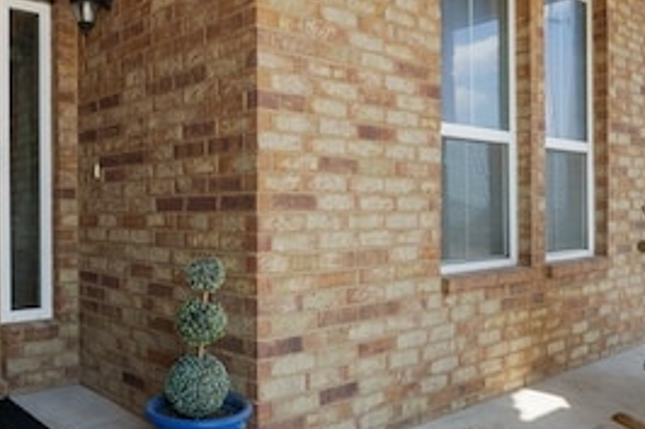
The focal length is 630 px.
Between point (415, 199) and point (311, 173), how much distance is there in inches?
27.2

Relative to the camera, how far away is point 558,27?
4.55 meters

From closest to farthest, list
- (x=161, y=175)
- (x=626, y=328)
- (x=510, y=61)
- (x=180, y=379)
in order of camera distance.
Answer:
1. (x=180, y=379)
2. (x=161, y=175)
3. (x=510, y=61)
4. (x=626, y=328)

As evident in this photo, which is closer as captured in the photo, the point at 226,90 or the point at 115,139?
the point at 226,90

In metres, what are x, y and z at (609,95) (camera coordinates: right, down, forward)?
(1.96, -0.83, 4.75)

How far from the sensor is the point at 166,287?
281 centimetres

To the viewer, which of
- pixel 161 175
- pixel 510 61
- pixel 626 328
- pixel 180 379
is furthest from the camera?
pixel 626 328

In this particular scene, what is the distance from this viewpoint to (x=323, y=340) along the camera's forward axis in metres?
2.62

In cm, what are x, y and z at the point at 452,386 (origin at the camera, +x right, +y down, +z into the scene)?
(61, 85, 327)

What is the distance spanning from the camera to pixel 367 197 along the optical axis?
2.81 metres

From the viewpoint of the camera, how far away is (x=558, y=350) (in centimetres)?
411

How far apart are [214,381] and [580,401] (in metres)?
2.25

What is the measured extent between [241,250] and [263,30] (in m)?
0.85

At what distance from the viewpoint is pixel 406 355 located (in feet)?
9.84

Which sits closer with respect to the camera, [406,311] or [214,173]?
[214,173]

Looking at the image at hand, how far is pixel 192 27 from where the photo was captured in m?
2.66

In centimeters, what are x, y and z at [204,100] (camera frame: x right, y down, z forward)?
(-51, -48, 260)

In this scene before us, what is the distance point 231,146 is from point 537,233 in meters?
2.16

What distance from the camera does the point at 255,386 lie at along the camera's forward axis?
2384 mm

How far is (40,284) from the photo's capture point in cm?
330

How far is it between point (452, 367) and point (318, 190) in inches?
49.8

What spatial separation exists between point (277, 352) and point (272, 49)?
1171 millimetres

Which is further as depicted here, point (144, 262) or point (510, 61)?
point (510, 61)
